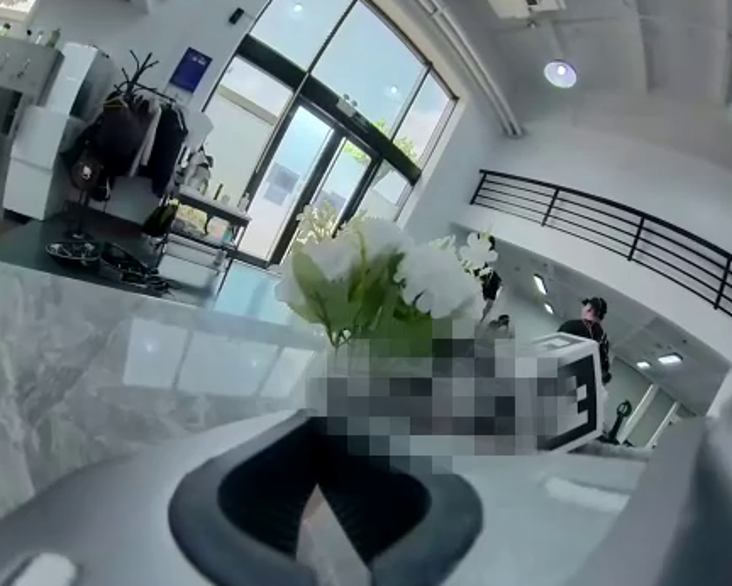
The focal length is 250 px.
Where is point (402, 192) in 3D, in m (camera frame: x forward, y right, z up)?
(4.382, 0.677, 1.761)

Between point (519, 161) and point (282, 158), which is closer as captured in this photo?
point (282, 158)

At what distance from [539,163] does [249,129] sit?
4.88m

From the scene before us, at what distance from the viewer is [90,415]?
0.537ft

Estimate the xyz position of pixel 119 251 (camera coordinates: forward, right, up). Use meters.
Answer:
(1.364, -1.830, 0.311)

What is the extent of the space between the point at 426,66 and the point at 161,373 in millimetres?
5230

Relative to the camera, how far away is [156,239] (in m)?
2.02

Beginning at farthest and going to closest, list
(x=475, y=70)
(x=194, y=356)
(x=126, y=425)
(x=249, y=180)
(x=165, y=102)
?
(x=475, y=70) → (x=249, y=180) → (x=165, y=102) → (x=194, y=356) → (x=126, y=425)

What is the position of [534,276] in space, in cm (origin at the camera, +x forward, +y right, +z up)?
(493.6, 343.5, 30.2)

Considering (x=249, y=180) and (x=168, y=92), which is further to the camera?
(x=249, y=180)

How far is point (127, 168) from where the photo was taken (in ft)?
4.83

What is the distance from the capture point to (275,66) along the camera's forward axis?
236.0 centimetres

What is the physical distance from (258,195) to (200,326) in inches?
122.60

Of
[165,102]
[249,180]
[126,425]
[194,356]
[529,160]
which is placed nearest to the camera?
[126,425]

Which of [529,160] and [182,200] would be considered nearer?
[182,200]

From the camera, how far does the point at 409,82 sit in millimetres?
3477

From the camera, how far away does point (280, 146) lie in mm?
2913

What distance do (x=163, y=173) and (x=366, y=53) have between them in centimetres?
325.5

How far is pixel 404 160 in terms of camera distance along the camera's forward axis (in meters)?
4.07

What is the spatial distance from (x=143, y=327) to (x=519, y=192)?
17.942 feet

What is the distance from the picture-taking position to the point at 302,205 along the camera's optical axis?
3459mm

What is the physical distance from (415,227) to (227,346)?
14.392 ft

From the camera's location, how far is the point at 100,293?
0.32 metres
